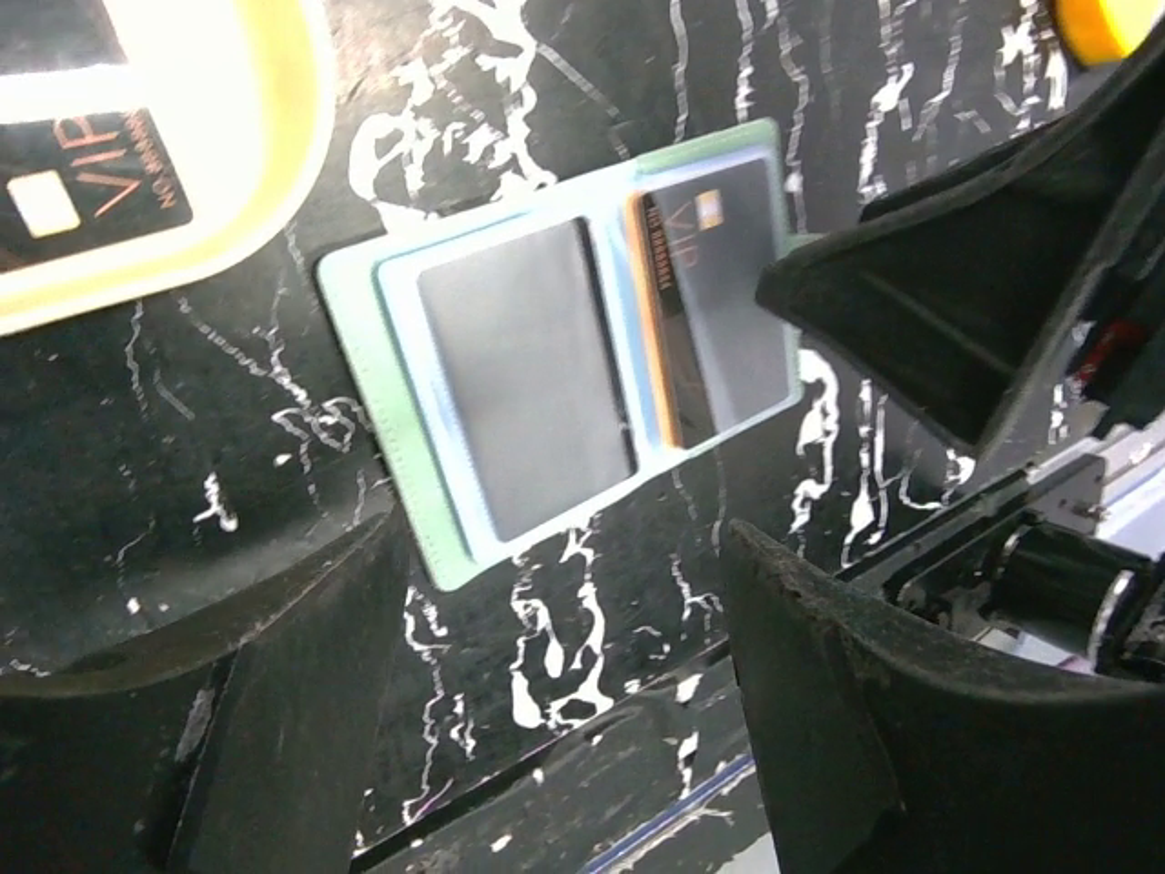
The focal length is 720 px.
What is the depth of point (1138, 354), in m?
0.161
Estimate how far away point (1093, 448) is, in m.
0.437
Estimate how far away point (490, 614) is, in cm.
23.3
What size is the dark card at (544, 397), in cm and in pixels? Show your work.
Real size: about 8.2 cm
Edges: (497, 246), (578, 503)
Apparent size = sqrt((578 - 497)^2 + (503 - 246)^2) = 269 px
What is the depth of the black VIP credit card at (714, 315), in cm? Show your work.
Real size: about 8.5 cm
Edges: (699, 176), (727, 428)
Apparent size = sqrt((727 - 699)^2 + (428 - 176)^2) = 254 px
Distance = focal length * real size / apparent size = 720 * 8.5 / 254 = 24.1 cm
